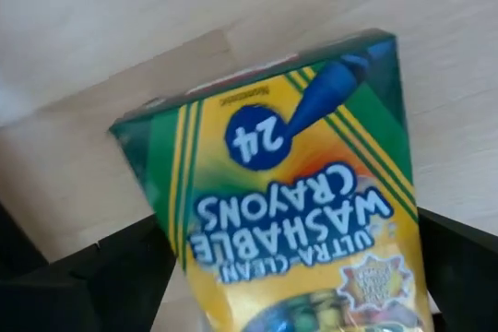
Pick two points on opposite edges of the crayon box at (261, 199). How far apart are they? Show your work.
Actual size ≈ 6.9 cm
Edges: (156, 213), (412, 180)
Apparent size = √((412 - 156)² + (213 - 180)²) = 258 px
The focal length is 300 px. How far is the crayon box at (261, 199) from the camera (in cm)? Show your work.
Depth = focal length · actual size / apparent size = 300 · 6.9 / 258 = 8.0 cm
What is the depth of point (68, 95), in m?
0.11
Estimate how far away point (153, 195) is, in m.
0.08
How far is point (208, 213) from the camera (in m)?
0.08
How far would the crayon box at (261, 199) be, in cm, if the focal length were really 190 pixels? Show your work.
Depth = focal length · actual size / apparent size = 190 · 6.9 / 258 = 5.1 cm
